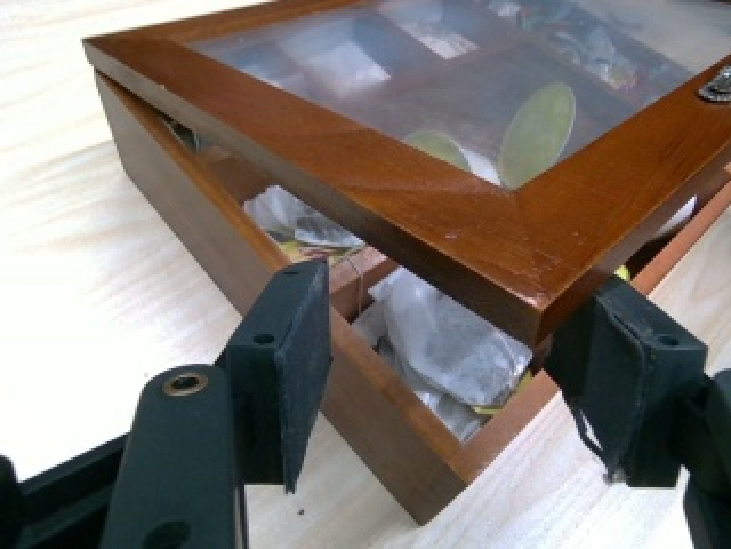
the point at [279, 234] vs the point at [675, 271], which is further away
the point at [675, 271]
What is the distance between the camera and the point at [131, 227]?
21.1 cm
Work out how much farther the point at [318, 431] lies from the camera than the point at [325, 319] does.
6.8 cm
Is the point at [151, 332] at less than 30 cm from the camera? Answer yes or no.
yes
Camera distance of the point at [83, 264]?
19.7 cm
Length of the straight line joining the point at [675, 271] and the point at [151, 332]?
23.7 cm
